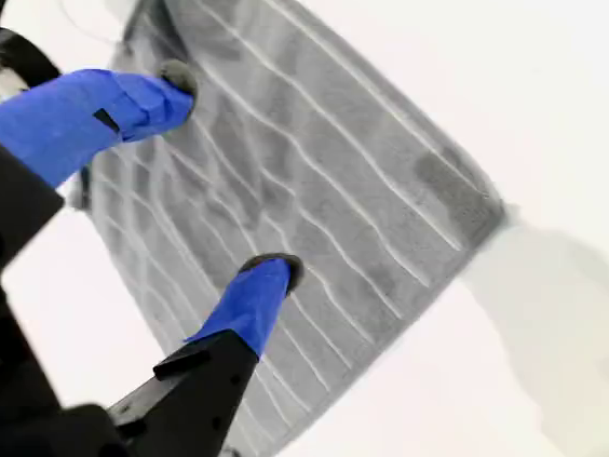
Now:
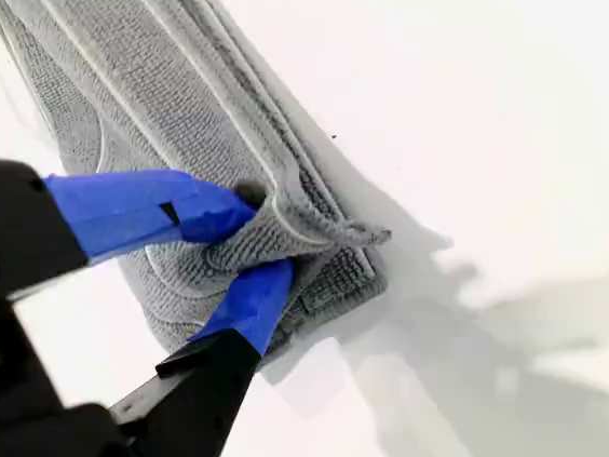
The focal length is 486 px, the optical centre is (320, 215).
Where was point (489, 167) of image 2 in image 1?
[438, 314]
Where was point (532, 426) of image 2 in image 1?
out of view
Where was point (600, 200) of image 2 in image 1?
[503, 336]
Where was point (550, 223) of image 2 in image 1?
[479, 350]
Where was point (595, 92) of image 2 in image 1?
[483, 270]
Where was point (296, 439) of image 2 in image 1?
out of view
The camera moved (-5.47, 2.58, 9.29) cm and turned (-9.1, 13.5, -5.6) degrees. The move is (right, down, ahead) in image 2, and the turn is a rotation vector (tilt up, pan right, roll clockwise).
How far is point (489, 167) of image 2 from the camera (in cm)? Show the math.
In image 1: (438, 314)
Lens distortion: small
Corrected for the turn = (438, 314) rotated by (9.1, -13.5, 5.6) degrees = (314, 239)
Shift in x = 314 - 489 = -175 px
Pixels from centre = 314 - 320 = -6 px
Depth = (focal length * move right - pixels from centre * move ahead) / shift = (486 * (-5.47) - (-6) * 9.29) / (-175) = (-2658.42 - (-55.74)) / (-175) = -2602.68 / (-175) = 14.9 cm
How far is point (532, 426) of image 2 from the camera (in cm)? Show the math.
In image 1: out of view, so can't triangulate
Depth by eye: about 16.3 cm
